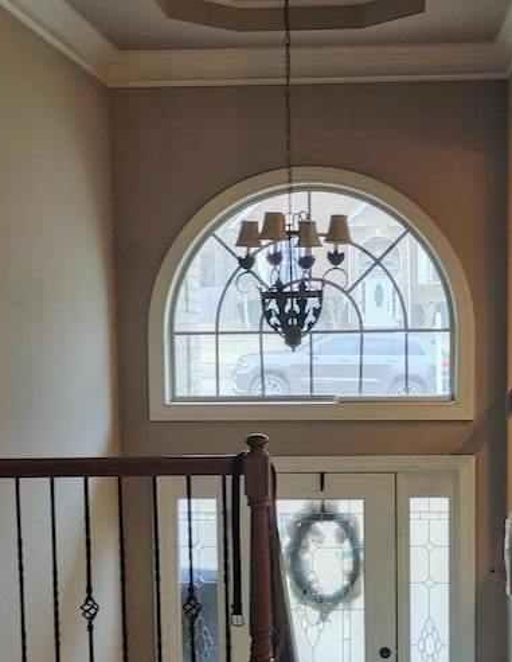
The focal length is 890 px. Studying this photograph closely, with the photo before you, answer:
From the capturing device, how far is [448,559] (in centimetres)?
531

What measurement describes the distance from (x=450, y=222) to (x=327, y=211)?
76cm

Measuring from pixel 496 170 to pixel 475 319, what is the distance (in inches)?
34.5

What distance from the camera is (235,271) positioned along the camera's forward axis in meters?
5.52

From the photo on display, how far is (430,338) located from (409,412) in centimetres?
48

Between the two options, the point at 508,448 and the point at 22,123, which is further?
the point at 508,448

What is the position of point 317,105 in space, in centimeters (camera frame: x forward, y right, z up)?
(530, 37, 133)

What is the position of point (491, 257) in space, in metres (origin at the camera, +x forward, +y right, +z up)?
(5.18, 1.38, 0.43)

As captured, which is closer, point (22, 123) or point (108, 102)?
point (22, 123)

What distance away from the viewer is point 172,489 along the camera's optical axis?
557 centimetres

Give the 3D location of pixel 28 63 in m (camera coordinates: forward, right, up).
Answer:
(4.13, -1.02, 1.20)

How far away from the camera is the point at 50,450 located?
4302 millimetres

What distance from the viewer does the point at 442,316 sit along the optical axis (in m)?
5.34

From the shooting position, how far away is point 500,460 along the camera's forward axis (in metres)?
5.17

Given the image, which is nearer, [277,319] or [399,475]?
[277,319]

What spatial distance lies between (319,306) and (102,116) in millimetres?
2032

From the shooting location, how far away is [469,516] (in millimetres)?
5202

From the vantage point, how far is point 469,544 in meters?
5.20

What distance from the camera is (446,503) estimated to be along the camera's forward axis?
5.29 metres

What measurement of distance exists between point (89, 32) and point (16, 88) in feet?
2.95

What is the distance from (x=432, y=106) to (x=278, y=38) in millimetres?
993
